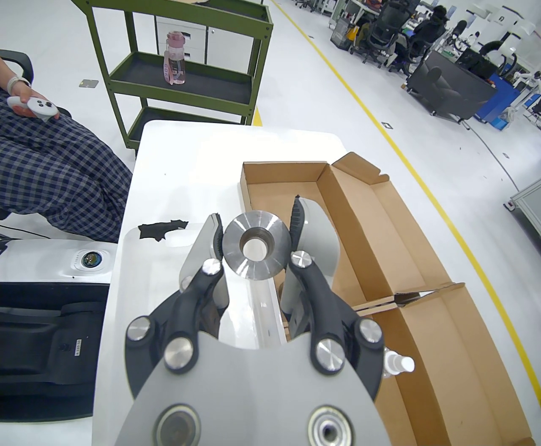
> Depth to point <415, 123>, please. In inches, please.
approximately 89.8 inches
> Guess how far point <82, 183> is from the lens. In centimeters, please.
approximately 53.2 centimeters
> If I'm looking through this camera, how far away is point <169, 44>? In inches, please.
approximately 34.1 inches
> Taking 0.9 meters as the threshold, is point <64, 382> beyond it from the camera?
no
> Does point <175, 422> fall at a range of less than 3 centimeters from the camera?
no
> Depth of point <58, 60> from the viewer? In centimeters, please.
approximately 153.3 centimeters
